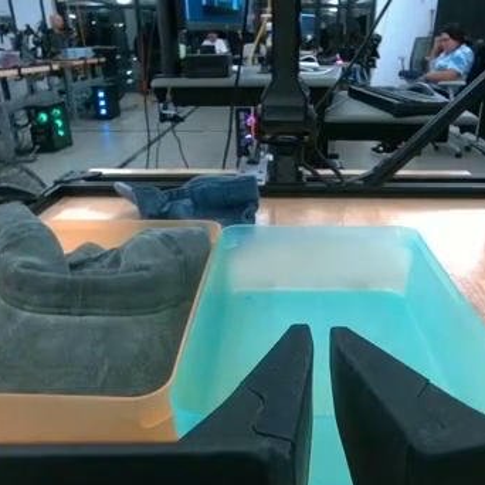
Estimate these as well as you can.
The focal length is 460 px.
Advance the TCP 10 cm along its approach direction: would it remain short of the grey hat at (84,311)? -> Yes
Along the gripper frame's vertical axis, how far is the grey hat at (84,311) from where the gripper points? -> 8.4 cm down
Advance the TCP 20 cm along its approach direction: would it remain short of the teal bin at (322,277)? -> Yes
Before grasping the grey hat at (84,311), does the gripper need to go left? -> Yes
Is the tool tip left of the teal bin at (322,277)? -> Yes
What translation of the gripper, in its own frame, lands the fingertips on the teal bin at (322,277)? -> 4.0 cm right / 12.1 cm down / 33.9 cm forward
